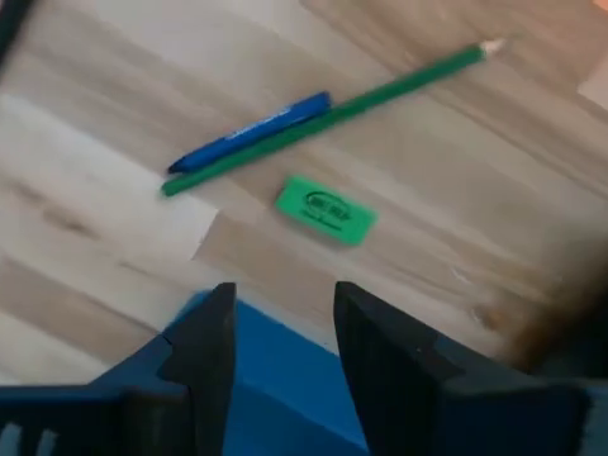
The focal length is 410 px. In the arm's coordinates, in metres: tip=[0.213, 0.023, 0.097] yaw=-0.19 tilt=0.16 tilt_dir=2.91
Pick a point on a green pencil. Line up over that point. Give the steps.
Green pencil: at (480, 51)
Going straight down, the gripper lands at: (305, 194)
Error right in the picture ≈ 0.072 m
Error up in the picture ≈ 0.066 m
Picture right, in the arm's axes = (cos(yaw), sin(yaw)) = (cos(-0.19), sin(-0.19)) = (0.982, -0.189)
Picture up, in the arm's axes = (-sin(yaw), cos(yaw)) = (0.189, 0.982)
Move = error right * picture right + error up * picture up = 0.072 * (0.982, -0.189) + 0.066 * (0.189, 0.982) = (0.083, 0.051) m
Goal = tip + move = (0.213, 0.023) + (0.083, 0.051) = (0.296, 0.074) m
Distance to move = sqrt(0.083^2 + 0.051^2) = 0.097 m
Lined up already (within 0.02 m)? 0.097 >= 0.02, so no
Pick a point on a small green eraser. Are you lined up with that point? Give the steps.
Small green eraser: at (309, 202)
Going straight down, the gripper lands at: (305, 194)
Error right in the picture ≈ 0.002 m
Error up in the picture ≈ -0.004 m
Picture right, in the arm's axes = (cos(yaw), sin(yaw)) = (cos(-0.19), sin(-0.19)) = (0.982, -0.189)
Picture up, in the arm's axes = (-sin(yaw), cos(yaw)) = (0.189, 0.982)
Move = error right * picture right + error up * picture up = 0.002 * (0.982, -0.189) + (-0.004) * (0.189, 0.982) = (0.001, -0.004) m
Goal = tip + move = (0.213, 0.023) + (0.001, -0.004) = (0.214, 0.019) m
Distance to move = sqrt(0.001^2 + (-0.004)^2) = 0.004 m
Lined up (within 0.02 m)? 0.004 < 0.02, so yes
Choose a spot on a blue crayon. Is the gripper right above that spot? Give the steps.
Blue crayon: at (309, 108)
Going straight down, the gripper lands at: (305, 194)
Error right in the picture ≈ 0.000 m
Error up in the picture ≈ 0.042 m
Picture right, in the arm's axes = (cos(yaw), sin(yaw)) = (cos(-0.19), sin(-0.19)) = (0.982, -0.189)
Picture up, in the arm's axes = (-sin(yaw), cos(yaw)) = (0.189, 0.982)
Move = error right * picture right + error up * picture up = 0.000 * (0.982, -0.189) + 0.042 * (0.189, 0.982) = (0.008, 0.041) m
Goal = tip + move = (0.213, 0.023) + (0.008, 0.041) = (0.221, 0.064) m
Distance to move = sqrt(0.008^2 + 0.041^2) = 0.042 m
Lined up (within 0.02 m)? 0.042 >= 0.02, so no
